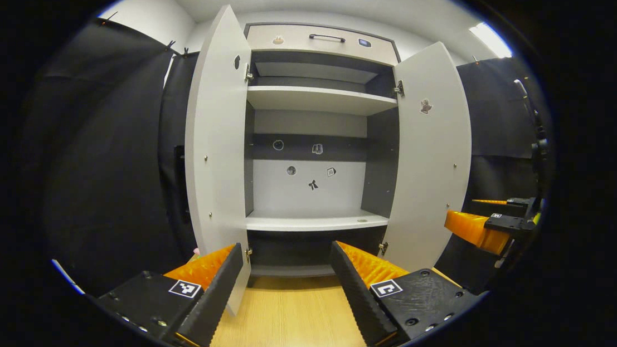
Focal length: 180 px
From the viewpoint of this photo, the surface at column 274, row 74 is 0.55 meters away.
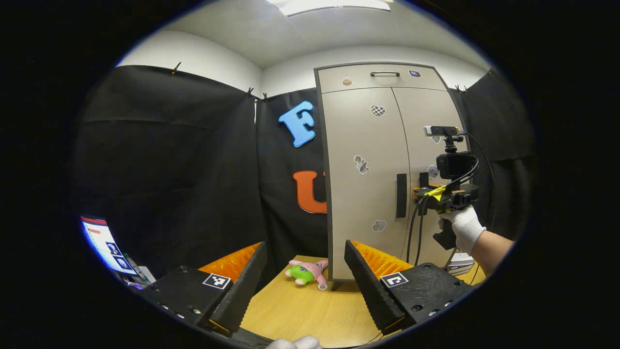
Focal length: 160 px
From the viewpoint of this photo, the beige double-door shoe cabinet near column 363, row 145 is 0.43 meters away.
